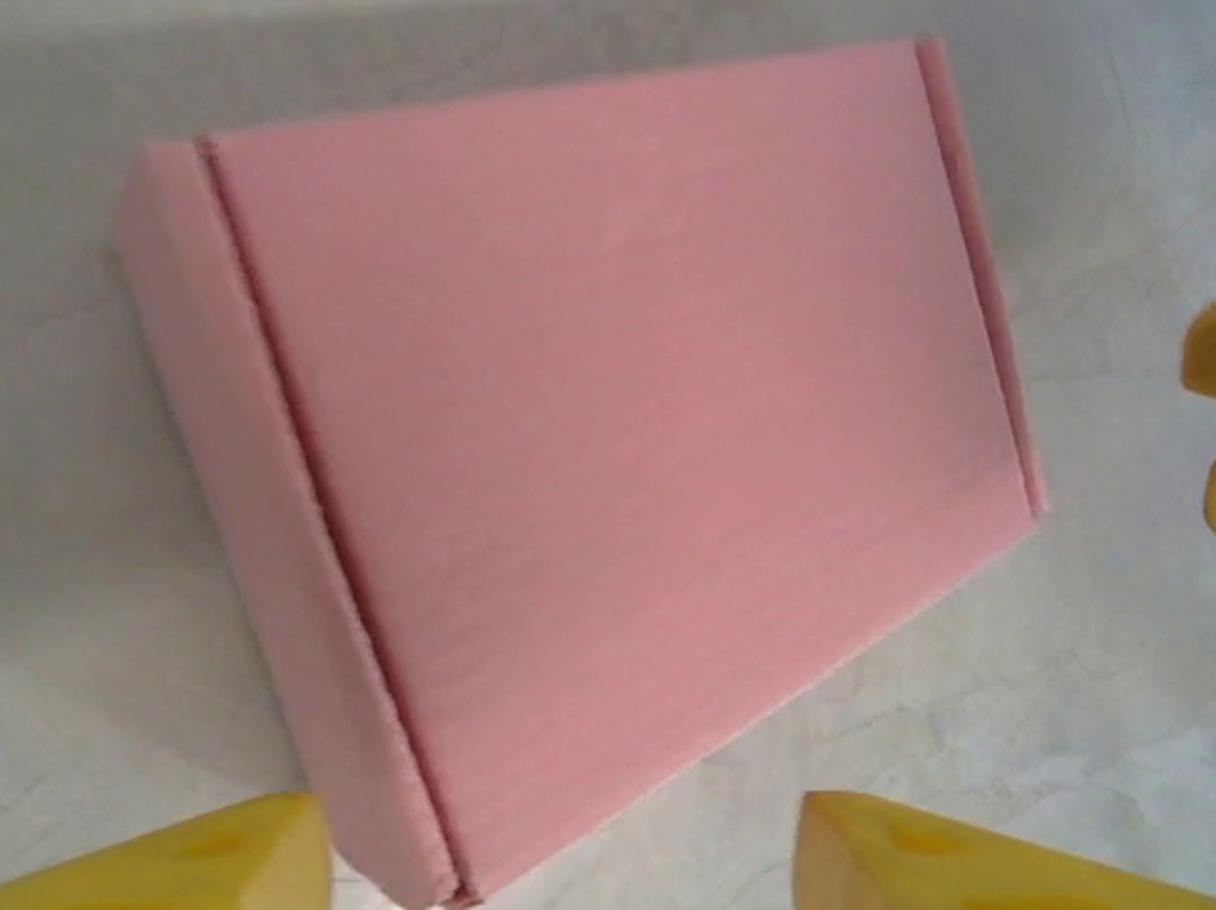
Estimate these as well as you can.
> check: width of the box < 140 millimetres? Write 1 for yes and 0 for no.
1
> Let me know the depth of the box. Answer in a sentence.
It's about 140 millimetres away.
